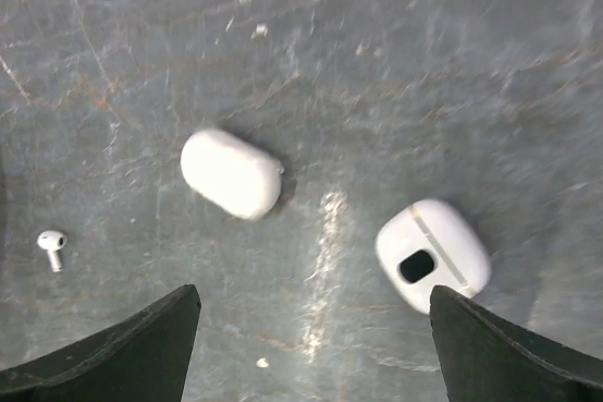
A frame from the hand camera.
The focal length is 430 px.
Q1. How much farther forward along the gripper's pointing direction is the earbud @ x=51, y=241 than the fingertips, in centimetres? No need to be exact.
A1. 13 cm

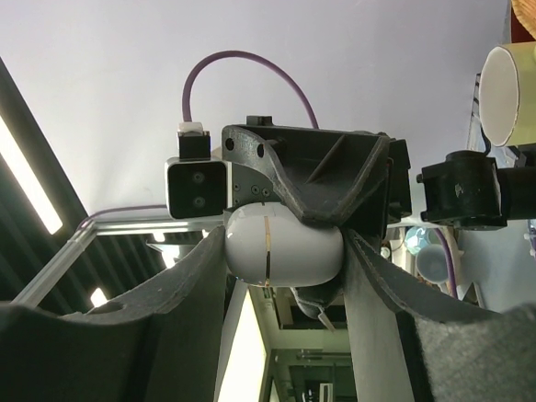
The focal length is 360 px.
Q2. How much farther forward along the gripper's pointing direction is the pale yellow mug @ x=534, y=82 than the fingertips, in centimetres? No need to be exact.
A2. 14 cm

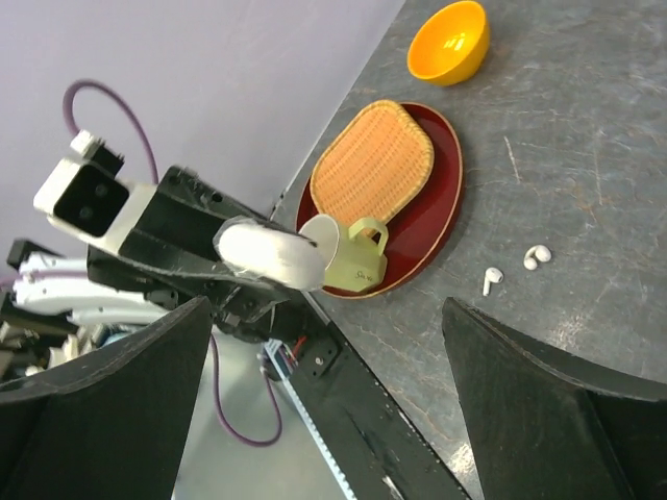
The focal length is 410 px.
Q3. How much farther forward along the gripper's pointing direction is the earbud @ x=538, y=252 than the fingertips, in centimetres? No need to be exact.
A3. 18 cm

